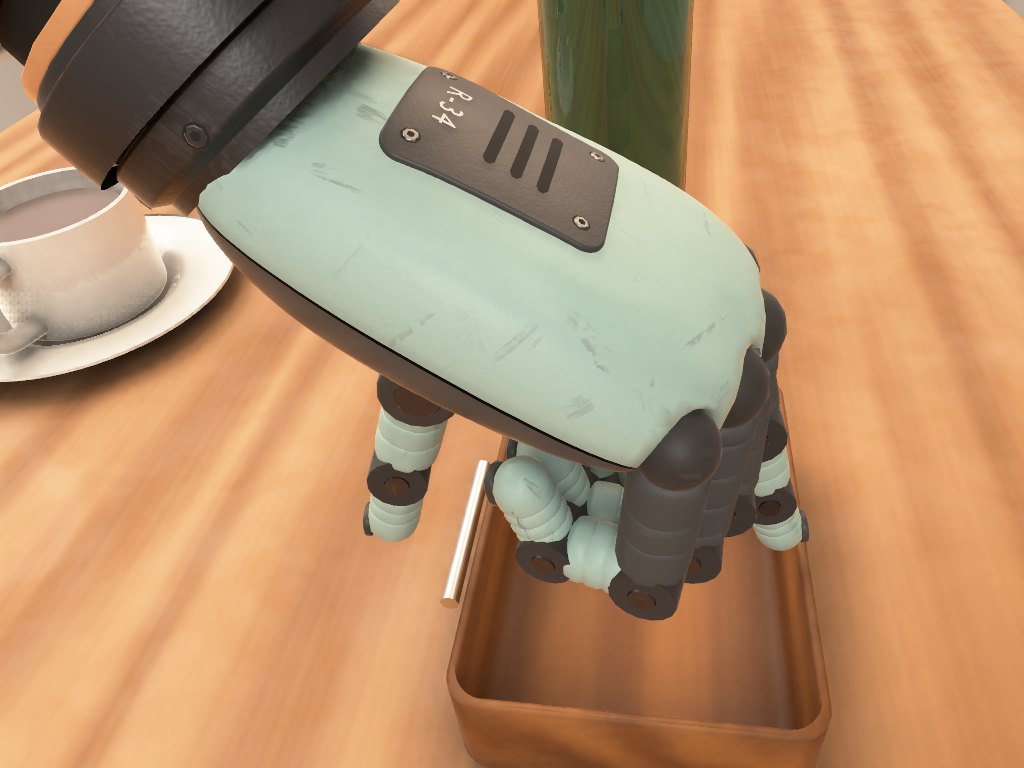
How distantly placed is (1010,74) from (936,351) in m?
0.37

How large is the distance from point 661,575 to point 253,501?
0.752 ft

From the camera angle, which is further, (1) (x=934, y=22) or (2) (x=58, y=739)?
(1) (x=934, y=22)

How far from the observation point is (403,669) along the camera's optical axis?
0.26 m

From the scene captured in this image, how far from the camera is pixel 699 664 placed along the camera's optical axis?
250 mm

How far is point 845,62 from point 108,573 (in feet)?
2.10

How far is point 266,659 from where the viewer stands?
27.3 centimetres

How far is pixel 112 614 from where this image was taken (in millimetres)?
293

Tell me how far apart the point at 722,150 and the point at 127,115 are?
0.49 metres

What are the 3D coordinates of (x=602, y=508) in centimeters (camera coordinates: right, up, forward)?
(2.0, -2.7, 17.3)

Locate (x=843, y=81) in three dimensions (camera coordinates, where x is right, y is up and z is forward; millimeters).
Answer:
(258, 235, 615)

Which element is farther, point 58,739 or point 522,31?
point 522,31

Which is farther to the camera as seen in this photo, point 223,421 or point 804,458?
point 223,421

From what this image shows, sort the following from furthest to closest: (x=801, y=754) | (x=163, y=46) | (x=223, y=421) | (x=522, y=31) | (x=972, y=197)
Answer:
1. (x=522, y=31)
2. (x=972, y=197)
3. (x=223, y=421)
4. (x=801, y=754)
5. (x=163, y=46)

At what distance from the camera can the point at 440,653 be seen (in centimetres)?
26.8

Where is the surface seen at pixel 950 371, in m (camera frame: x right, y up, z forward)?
(0.194, 0.006, 0.350)

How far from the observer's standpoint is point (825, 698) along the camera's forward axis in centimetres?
20.0

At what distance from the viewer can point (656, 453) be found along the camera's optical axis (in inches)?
5.03

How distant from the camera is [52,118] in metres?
0.12

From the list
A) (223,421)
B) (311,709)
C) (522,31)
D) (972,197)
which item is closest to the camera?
(311,709)

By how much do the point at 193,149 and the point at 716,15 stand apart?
2.539 ft

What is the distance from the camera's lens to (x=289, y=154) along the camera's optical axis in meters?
0.12
